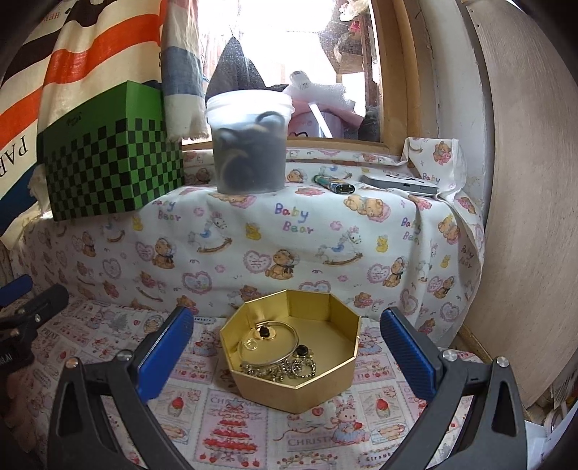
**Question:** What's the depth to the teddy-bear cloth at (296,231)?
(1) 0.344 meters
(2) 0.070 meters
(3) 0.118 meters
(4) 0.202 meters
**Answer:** (4)

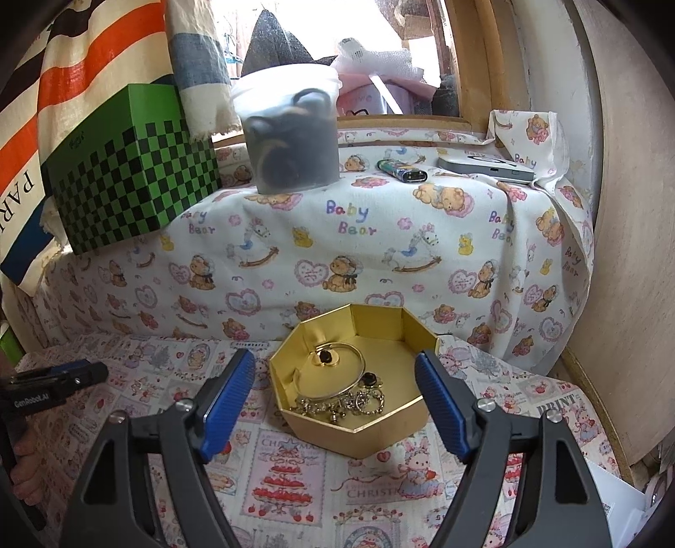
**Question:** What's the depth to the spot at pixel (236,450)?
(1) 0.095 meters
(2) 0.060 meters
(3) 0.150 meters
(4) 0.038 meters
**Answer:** (3)

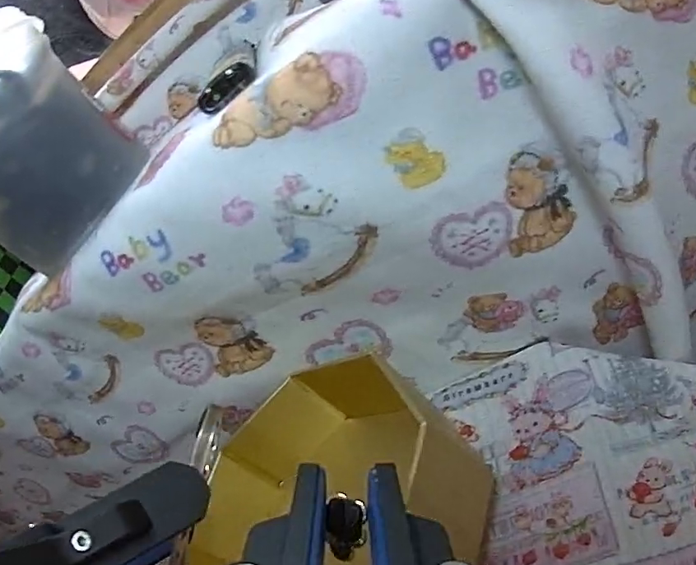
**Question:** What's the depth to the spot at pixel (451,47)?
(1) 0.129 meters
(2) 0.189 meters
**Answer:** (1)

